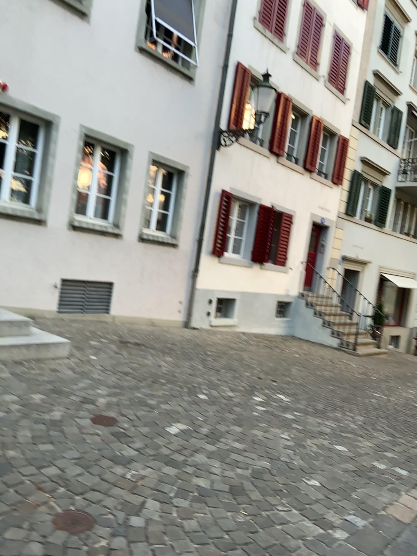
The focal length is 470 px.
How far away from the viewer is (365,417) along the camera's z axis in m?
4.86

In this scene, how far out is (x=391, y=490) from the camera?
123 inches

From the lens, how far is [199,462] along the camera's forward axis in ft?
9.60

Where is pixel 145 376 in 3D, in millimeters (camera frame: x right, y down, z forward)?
(-632, 1055, 4727)

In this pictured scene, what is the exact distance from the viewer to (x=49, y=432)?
2902 mm

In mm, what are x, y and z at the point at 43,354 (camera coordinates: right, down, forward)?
(-1611, 805, 4562)

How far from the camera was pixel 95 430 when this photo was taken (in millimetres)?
3088

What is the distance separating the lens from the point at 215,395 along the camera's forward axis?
4555mm

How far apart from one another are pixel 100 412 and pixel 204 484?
110cm

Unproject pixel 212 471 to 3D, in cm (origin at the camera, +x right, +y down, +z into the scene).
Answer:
(3, 122, 284)

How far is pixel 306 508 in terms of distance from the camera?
8.64 feet

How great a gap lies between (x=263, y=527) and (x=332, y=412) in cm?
264

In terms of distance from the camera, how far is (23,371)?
3934mm

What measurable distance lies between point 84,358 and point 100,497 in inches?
104

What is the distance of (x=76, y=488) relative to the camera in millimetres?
2336
